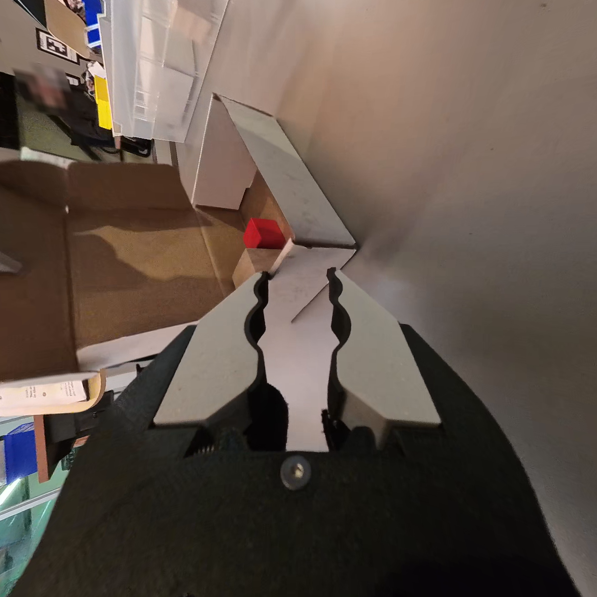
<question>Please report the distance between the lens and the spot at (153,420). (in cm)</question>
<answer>It's 6.2cm away.</answer>
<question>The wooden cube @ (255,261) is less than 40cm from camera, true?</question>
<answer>yes</answer>
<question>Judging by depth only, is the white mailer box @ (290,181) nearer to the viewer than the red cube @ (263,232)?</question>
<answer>yes</answer>
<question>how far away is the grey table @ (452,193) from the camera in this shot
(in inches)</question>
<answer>I'd estimate 4.6in.</answer>
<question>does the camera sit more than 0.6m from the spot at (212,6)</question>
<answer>no</answer>
